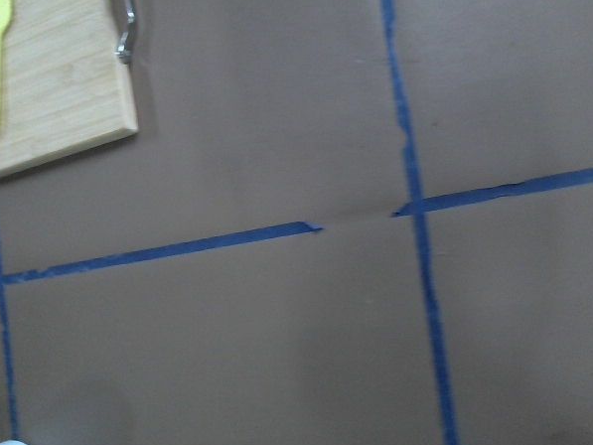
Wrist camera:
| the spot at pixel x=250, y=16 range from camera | 378 mm. |
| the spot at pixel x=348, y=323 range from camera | 352 mm. |
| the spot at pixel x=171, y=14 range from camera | 399 mm. |
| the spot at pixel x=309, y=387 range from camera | 360 mm. |
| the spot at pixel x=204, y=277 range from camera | 386 mm. |
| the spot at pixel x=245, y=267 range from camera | 376 mm. |
